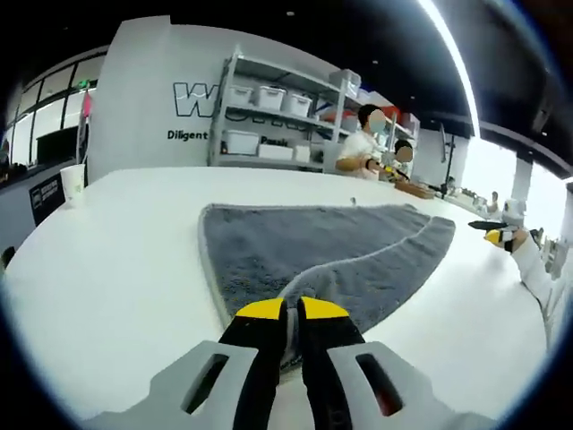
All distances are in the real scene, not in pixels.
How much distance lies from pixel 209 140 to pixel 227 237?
2.37 metres

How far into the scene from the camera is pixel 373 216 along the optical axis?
0.41 meters

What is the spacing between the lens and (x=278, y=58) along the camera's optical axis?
6.992 feet

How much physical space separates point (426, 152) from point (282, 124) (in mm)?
5183

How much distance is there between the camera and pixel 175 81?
1.58m

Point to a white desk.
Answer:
(116, 270)

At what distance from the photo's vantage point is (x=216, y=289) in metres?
0.14

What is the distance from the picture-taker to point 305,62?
7.739 ft

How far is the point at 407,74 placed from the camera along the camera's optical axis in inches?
88.42

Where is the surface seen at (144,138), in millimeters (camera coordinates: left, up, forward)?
(1753, 919, 1651)

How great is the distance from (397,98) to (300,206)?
4965 mm

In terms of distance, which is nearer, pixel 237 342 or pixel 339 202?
pixel 237 342

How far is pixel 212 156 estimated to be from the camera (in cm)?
214.4

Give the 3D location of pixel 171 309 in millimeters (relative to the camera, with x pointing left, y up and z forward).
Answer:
(93, -74, 114)

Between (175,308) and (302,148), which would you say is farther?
(302,148)

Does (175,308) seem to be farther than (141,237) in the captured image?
No

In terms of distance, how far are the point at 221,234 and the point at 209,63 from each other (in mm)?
2647

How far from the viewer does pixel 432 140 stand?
4.58m
